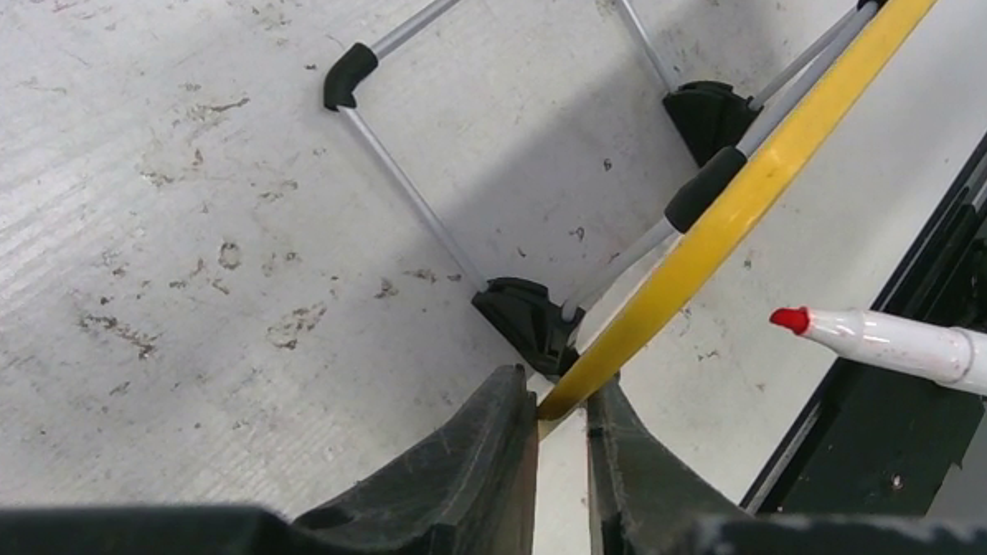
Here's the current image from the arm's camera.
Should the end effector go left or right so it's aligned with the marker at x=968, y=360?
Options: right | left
right
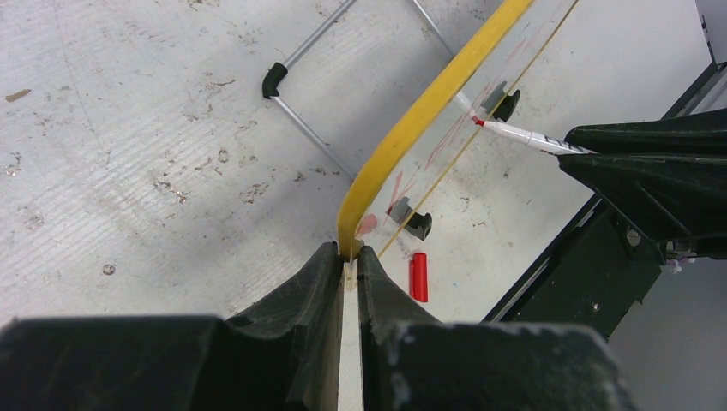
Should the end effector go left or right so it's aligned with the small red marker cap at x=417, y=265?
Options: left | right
right
